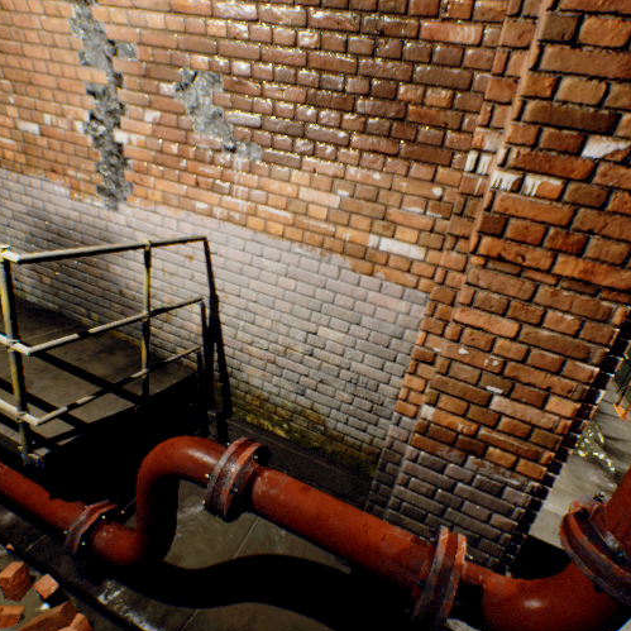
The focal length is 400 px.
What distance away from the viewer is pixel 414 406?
243 centimetres

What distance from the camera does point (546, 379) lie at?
1813 millimetres

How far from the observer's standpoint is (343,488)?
319 cm

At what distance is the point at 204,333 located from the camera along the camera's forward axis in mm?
3522

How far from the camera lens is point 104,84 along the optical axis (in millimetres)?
3178

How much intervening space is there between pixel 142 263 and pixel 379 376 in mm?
2268

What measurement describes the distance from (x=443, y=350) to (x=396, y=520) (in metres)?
1.13

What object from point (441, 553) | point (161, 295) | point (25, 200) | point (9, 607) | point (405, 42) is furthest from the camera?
point (25, 200)

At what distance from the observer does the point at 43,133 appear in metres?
3.64

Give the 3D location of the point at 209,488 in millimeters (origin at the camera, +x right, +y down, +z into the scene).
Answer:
(-477, 788, 1793)

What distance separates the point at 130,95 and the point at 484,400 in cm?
319

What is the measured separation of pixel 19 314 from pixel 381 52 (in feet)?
13.2

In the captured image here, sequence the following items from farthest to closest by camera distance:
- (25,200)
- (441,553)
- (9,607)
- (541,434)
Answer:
(25,200) > (9,607) > (541,434) > (441,553)

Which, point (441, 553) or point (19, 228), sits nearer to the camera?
point (441, 553)

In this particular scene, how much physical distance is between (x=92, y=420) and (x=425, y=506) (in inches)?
90.2

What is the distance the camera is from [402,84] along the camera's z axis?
2.27 meters

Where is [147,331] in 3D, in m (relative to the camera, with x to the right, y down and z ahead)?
(-1.20, 0.13, 2.93)

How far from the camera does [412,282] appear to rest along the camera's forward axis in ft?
8.67

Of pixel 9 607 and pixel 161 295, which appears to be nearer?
pixel 9 607

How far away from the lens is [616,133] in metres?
1.42

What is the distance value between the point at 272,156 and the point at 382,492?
239cm

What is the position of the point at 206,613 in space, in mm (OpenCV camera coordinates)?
(-703, 1944, 2521)

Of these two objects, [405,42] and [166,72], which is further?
[166,72]
